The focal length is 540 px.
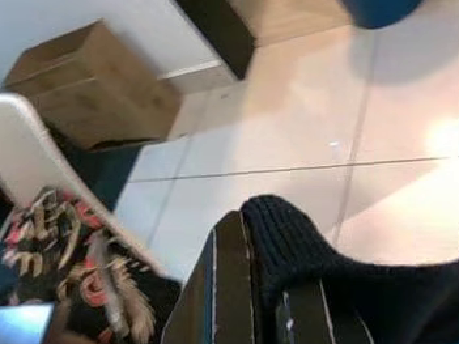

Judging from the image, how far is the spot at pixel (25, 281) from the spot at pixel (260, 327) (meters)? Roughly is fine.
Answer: About 0.69 metres.
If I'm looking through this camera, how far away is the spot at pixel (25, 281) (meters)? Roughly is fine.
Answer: About 0.69 metres.
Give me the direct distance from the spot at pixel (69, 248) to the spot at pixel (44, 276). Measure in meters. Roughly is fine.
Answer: About 0.05 metres.
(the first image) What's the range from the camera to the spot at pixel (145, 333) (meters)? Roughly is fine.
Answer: About 0.68 metres.
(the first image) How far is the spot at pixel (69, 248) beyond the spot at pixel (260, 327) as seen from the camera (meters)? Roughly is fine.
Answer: About 0.64 metres.
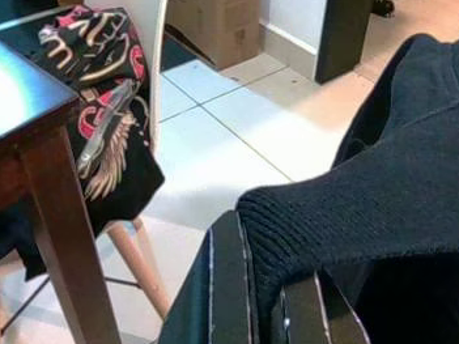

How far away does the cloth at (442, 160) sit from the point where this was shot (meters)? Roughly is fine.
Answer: About 0.11 metres.
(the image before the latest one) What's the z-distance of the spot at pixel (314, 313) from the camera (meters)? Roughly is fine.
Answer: About 0.07 metres.
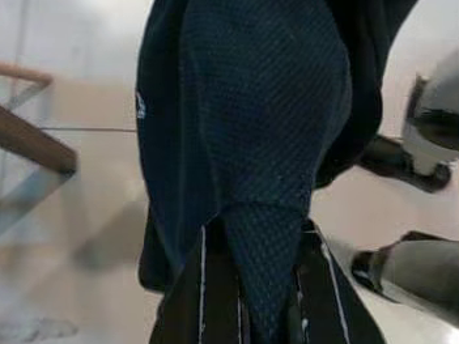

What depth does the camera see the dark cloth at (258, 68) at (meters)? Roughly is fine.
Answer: About 0.09 metres.
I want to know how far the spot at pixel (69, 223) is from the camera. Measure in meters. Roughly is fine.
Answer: About 0.94 metres.
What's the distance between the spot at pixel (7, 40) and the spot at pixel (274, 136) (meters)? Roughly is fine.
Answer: About 1.04 metres.
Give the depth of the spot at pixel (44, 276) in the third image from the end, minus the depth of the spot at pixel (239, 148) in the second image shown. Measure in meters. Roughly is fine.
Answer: -0.64 metres.
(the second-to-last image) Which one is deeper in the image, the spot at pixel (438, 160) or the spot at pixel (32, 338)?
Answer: The spot at pixel (32, 338).
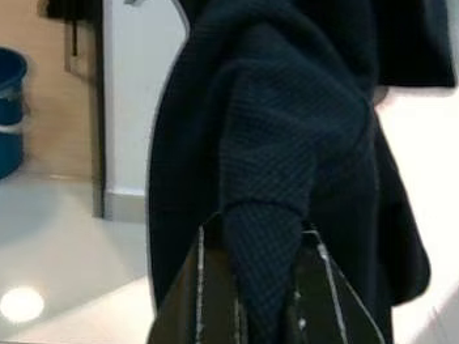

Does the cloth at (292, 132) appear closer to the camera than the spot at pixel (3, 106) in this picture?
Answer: Yes.
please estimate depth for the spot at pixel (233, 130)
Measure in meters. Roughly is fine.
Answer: About 0.09 metres.
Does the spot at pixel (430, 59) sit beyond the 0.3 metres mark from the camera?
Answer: No.
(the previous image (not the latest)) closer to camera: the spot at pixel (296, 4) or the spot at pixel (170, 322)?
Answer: The spot at pixel (170, 322).
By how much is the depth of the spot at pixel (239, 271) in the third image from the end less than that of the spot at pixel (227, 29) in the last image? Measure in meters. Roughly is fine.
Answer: 0.03 metres.
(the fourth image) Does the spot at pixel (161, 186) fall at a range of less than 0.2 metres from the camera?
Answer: Yes.
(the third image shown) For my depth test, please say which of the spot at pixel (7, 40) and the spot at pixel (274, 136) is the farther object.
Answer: The spot at pixel (7, 40).
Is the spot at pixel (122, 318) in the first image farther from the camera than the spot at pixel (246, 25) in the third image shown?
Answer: Yes.
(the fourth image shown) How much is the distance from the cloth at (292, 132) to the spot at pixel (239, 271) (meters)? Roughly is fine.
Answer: About 0.03 metres.
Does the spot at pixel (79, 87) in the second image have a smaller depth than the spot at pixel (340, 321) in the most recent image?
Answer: No.
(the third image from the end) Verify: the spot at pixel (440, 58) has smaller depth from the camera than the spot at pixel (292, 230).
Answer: No.
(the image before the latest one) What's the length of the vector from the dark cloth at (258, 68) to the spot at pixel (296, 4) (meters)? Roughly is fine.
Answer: About 0.02 metres.
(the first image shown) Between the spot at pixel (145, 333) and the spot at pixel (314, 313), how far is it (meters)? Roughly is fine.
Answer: About 0.64 metres.
